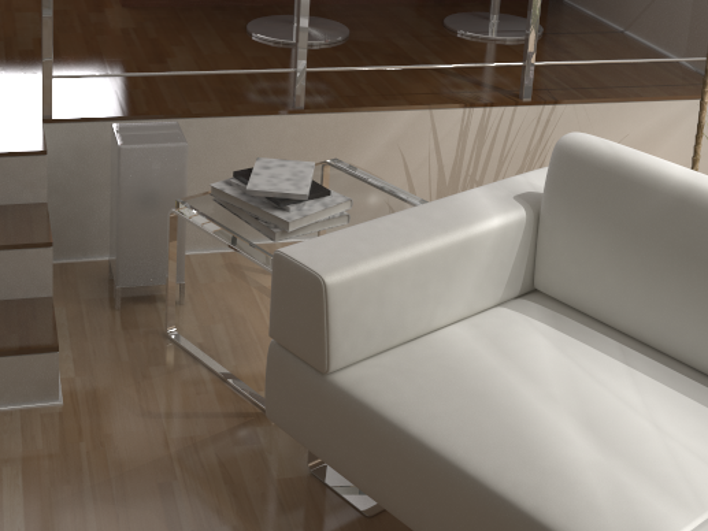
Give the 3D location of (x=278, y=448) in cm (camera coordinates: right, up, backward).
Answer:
(-17, -40, -287)

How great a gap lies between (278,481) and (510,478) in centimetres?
74

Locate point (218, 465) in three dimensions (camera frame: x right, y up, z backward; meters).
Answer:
(-0.30, -0.43, -2.80)

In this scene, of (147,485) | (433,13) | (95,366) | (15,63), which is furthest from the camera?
(433,13)

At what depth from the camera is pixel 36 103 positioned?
3518mm

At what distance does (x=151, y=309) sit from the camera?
134 inches

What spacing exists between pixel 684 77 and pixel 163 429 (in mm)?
2297

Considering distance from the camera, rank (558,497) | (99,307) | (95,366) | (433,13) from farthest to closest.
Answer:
(433,13) → (99,307) → (95,366) → (558,497)

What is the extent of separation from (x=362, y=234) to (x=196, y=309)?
3.28 feet

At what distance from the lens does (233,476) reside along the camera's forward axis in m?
2.77

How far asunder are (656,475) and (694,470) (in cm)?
7

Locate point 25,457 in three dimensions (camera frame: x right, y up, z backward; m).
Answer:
(-0.73, -0.42, -2.77)

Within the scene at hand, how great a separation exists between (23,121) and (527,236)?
1507 millimetres

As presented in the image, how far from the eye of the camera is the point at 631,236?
102 inches

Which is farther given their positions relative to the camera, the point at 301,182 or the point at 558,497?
the point at 301,182

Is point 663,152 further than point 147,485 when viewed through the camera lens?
Yes

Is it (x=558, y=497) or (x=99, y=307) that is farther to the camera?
(x=99, y=307)

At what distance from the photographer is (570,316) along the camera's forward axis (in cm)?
269

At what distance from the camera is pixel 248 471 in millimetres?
2789

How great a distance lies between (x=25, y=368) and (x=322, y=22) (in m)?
2.08

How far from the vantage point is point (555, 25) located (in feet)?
15.6

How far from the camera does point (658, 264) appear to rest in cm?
254

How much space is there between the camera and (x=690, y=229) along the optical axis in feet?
8.17
